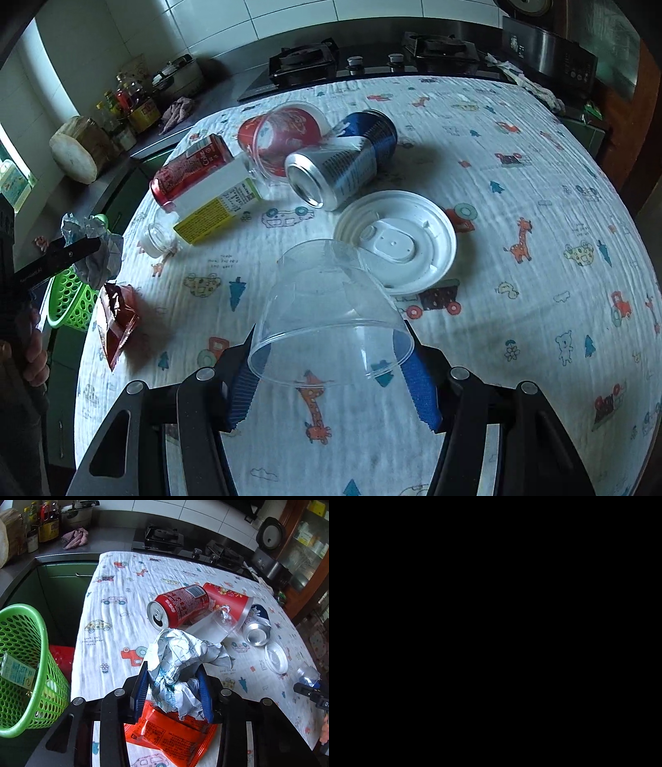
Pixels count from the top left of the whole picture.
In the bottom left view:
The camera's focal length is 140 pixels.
farther from lens, the red cup seen at [227, 602] or the red can seen at [180, 608]:
red cup
more distant: the point at [173, 543] or the white lid seen at [276, 658]:
point at [173, 543]
depth of the blue can seen at [258, 625] (cm):
25.4
the orange wrapper seen at [172, 739] distance from lens (cm):
12.3
